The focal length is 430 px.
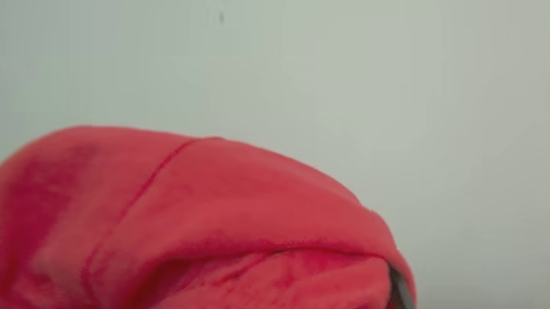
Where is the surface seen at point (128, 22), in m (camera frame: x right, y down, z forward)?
(-0.154, -0.139, 0.527)

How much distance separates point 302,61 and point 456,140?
21.8 centimetres

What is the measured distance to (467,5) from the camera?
486 mm

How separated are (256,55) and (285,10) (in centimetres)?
5.8

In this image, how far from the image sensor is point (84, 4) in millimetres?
526

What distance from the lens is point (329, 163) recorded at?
1.813 feet

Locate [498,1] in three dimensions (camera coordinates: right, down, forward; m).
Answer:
(0.255, -0.181, 0.481)

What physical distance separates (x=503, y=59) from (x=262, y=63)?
290 millimetres

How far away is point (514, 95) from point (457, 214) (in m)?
0.177

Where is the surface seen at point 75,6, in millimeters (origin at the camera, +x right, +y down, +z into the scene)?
(-207, -152, 528)

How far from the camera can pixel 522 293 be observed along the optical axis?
59.2 centimetres

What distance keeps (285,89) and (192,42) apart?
0.366 ft

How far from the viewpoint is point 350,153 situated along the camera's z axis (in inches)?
21.60

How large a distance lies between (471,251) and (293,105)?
333mm

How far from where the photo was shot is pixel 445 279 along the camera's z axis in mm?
594

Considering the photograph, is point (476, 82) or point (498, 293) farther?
point (498, 293)

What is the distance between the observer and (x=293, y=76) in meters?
0.528

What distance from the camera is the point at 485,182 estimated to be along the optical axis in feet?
1.785

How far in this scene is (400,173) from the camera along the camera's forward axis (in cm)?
55.1
